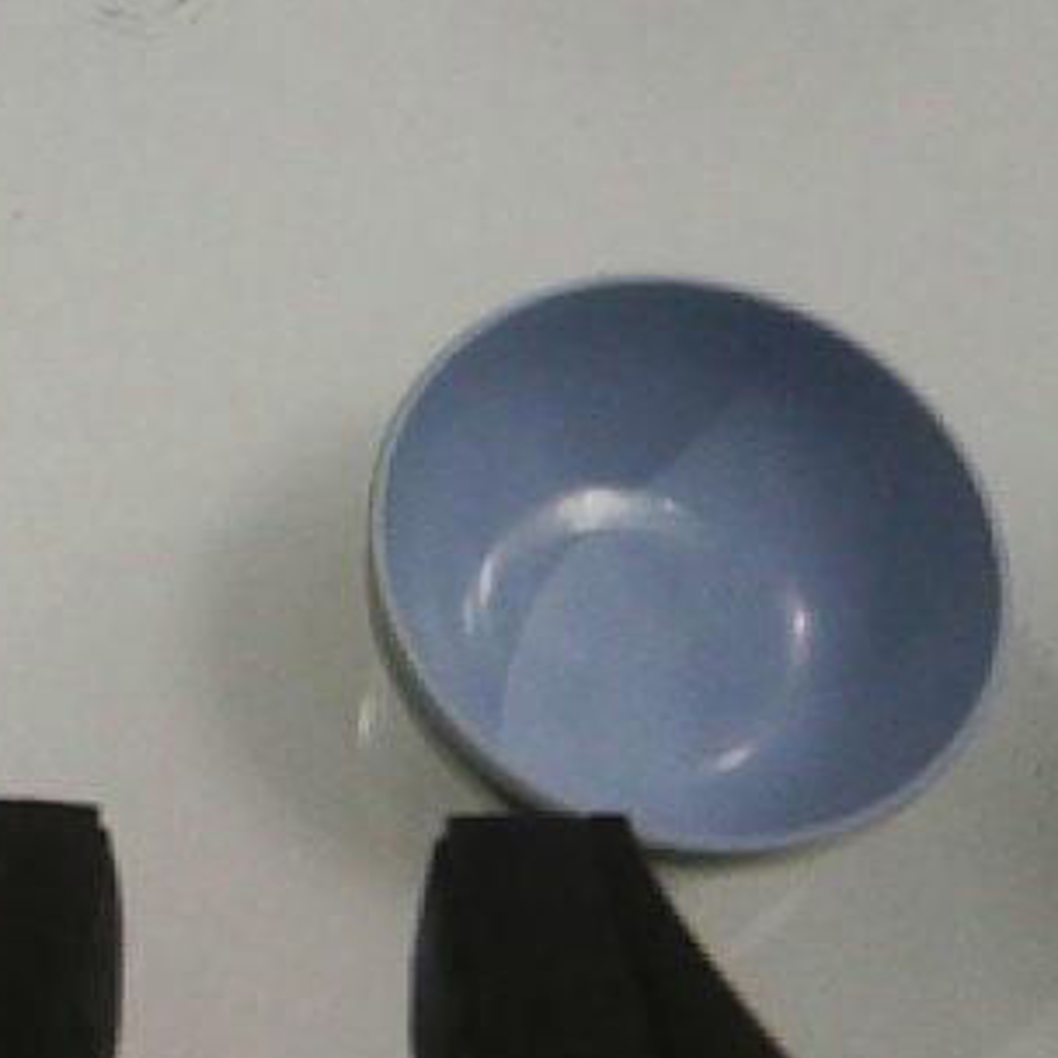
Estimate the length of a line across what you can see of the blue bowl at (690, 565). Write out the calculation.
True size ≈ 13.1 cm
Edge pixels: (374, 565), (1000, 565)
Size in pixels = 1000 - 374 = 626 px
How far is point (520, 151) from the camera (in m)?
0.485
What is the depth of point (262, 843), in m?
0.401
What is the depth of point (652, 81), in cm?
49.4
